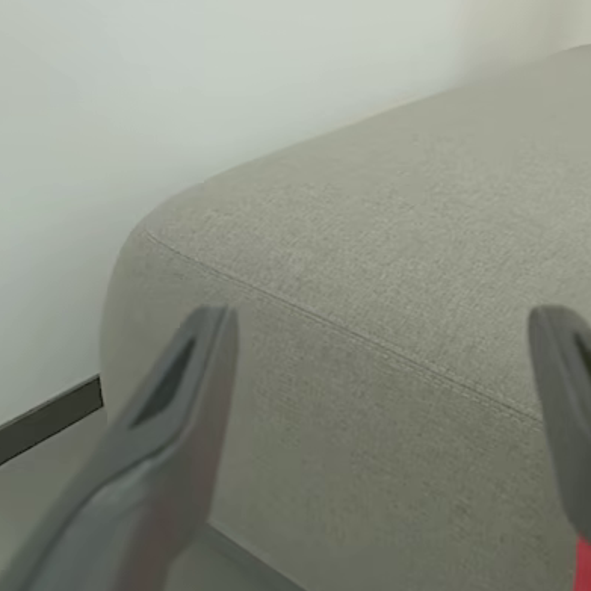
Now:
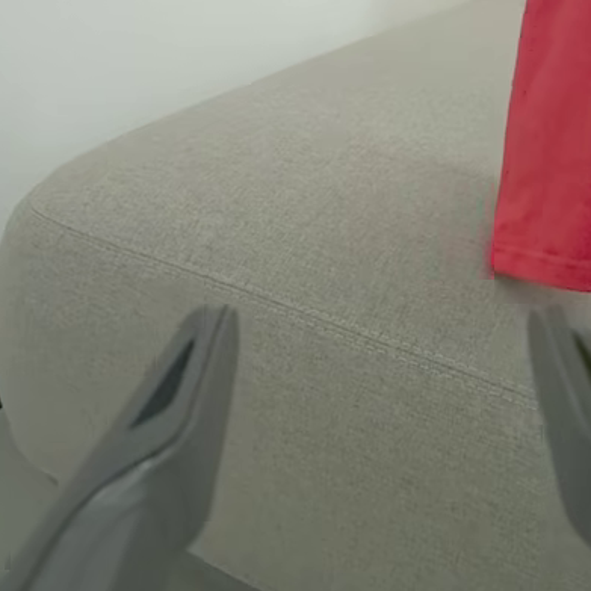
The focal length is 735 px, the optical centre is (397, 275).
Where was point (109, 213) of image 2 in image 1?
[213, 242]
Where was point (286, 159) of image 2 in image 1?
[374, 201]
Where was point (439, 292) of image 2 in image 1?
[504, 335]
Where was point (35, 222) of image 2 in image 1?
[149, 245]
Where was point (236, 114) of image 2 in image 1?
[333, 156]
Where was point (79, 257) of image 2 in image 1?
[184, 279]
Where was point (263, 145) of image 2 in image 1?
[355, 187]
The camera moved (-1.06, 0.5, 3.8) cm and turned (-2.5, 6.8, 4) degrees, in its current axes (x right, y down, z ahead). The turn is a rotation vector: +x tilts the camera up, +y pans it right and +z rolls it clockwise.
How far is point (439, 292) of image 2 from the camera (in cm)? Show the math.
In image 1: (504, 335)
Lens distortion: small
Without the rotation = (504, 335) rotated by (2.5, -6.8, -4) degrees = (419, 298)
Parallax in x = 419 - 439 = -20 px
Pixels from centre = 419 - 397 = 22 px
Depth = (focal length * move right - pixels from centre * move ahead) / parallax = (735 * (-1.06) - 22 * 3.8) / (-20) = (-779.1 - 83.6) / (-20) = -862.7 / (-20) = 43.1 cm
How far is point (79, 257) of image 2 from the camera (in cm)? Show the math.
In image 1: (184, 279)
Lens distortion: small
Without the rotation = (184, 279) rotated by (2.5, -6.8, -4) degrees = (85, 265)
Parallax in y = 265 - 257 = 8 px, too small to triangulate
Depth by eye ~ 48.8 cm
